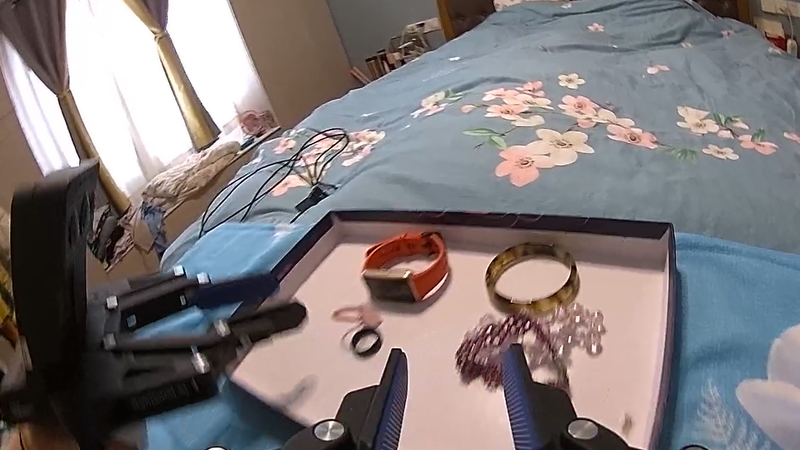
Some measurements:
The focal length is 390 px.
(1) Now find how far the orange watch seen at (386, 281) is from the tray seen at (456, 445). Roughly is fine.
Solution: 13 cm.
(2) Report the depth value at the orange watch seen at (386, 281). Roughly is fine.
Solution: 27 cm.
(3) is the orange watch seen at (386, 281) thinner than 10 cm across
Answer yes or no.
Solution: Yes.
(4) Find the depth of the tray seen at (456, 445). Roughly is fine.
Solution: 18 cm.
